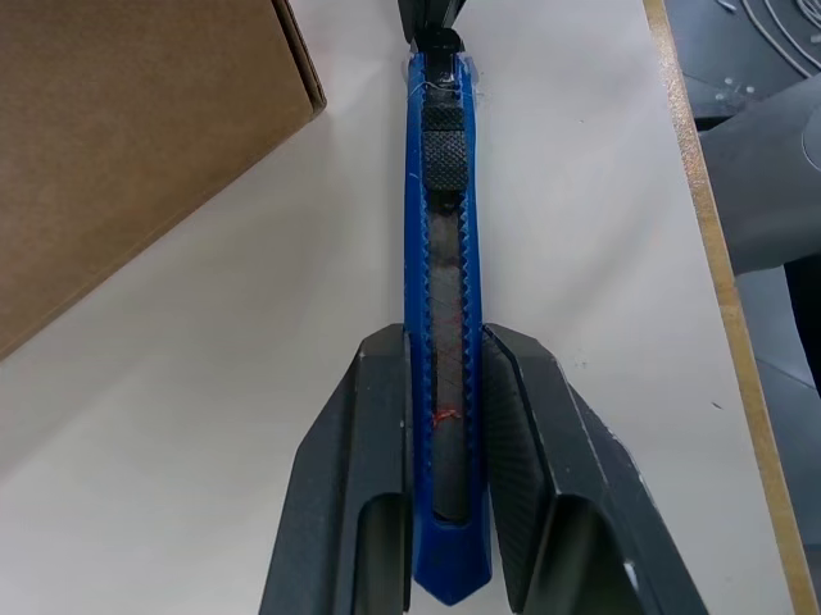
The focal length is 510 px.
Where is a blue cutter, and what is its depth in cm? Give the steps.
Location: (443, 256)
Edge pixels: (405, 303), (480, 301)
Span in pixels = sqrt((480 - 405)^2 + (303 - 301)^2) = 75 px
True span: about 1.4 cm
Distance = focal length * true span / span in pixels = 510 * 1.4 / 75 = 9.5 cm
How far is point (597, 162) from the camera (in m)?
0.117
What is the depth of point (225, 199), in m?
0.120
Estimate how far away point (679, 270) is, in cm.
11.0
